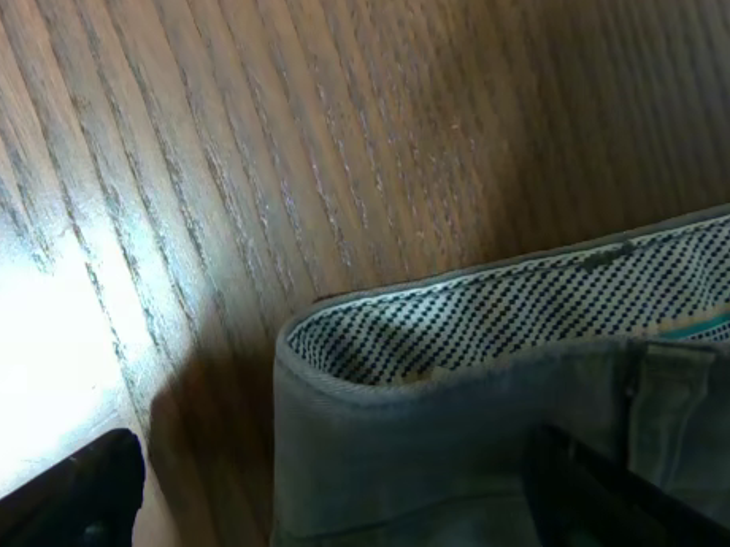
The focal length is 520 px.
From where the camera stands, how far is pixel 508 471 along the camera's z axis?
0.105 m

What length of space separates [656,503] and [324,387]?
0.179ft

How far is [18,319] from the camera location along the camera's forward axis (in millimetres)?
97

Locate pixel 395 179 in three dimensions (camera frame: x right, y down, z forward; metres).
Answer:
(0.006, -0.018, 0.102)

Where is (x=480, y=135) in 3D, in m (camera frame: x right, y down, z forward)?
(0.022, -0.027, 0.103)

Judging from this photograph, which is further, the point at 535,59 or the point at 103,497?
the point at 535,59

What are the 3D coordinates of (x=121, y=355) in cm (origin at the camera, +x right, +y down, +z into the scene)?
(-4.9, 1.6, 10.0)

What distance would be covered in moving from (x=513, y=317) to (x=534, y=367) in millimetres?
11

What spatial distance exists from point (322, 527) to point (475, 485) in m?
0.032

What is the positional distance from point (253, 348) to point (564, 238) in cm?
6.7

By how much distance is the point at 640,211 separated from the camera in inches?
4.26

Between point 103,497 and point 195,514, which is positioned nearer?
point 103,497

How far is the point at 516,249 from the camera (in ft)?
0.348

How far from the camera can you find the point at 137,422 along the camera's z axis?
0.102 metres

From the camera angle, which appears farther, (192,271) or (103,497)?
(192,271)

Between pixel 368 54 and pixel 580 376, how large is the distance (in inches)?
2.94

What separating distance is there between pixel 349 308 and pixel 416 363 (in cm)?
1.8

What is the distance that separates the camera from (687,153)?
10.8cm

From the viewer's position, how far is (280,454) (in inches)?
4.01

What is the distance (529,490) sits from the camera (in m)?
0.098

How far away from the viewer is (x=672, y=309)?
11.0cm
